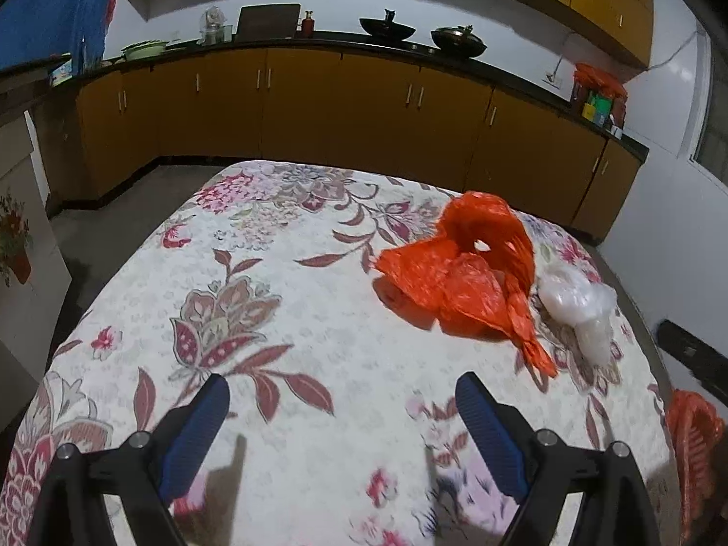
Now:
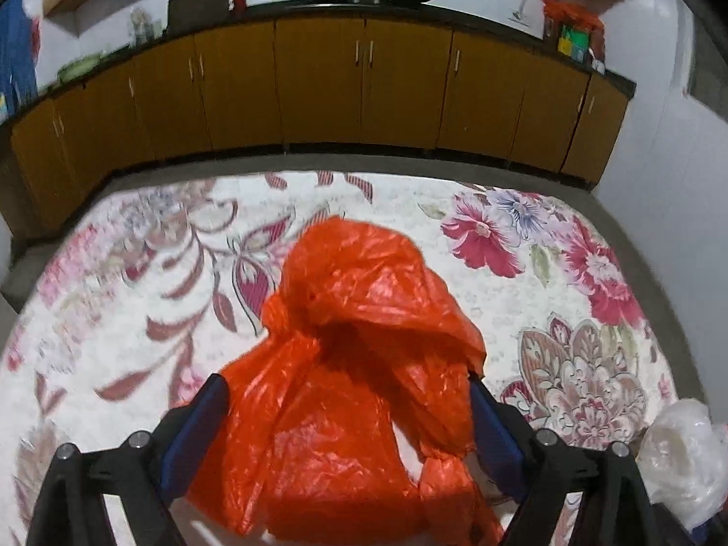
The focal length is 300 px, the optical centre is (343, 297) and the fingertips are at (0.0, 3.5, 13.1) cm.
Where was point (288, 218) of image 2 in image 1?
[409, 202]
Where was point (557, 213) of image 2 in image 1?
[557, 232]
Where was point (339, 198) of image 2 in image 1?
[437, 198]
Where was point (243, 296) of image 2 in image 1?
[396, 232]
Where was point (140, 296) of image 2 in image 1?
[321, 219]
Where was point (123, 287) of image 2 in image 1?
[304, 212]
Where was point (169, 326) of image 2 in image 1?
[351, 236]
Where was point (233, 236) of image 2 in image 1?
[379, 203]
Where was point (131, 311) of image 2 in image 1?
[317, 225]
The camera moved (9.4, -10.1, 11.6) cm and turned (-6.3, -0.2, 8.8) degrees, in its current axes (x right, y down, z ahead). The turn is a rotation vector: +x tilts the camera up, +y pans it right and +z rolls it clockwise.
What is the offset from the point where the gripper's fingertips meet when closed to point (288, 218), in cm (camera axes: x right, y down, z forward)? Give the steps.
Match in image 1: (409, 202)
Lens distortion: small
With the camera's turn undone = (409, 202) rotated by (6.3, 0.2, -8.8) degrees = (394, 155)
Disparity in x = 394 - 288 = 106 px
Pixels from centre = 394 - 343 = 51 px
Depth = (focal length × move right - pixels from centre × move ahead) / disparity = (300 × 9.4 - 51 × 11.6) / 106 = (2820 - 591.6) / 106 = 2228.4 / 106 = 21.0 cm
Right of the camera ≈ -4.0 cm
Down from the camera ≈ -5.7 cm
Offset = (right, down, depth) - fingertips = (-4.0, -5.7, 21.0) - (0.0, 3.5, 13.1) = (-4.0, -9.2, 7.9) cm
Is that point where the fingertips would close? no
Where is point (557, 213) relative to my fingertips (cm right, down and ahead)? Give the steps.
Match in image 1: (557, 232)
Lens distortion: too large to triangulate
Depth by eye ≈ 21.3 cm
Right of the camera ≈ 19.4 cm
Down from the camera ≈ -7.6 cm
Offset = (right, down, depth) - fingertips = (19.4, -7.6, 21.3) - (0.0, 3.5, 13.1) = (19.4, -11.1, 8.2) cm
Is that point where the fingertips would close? no
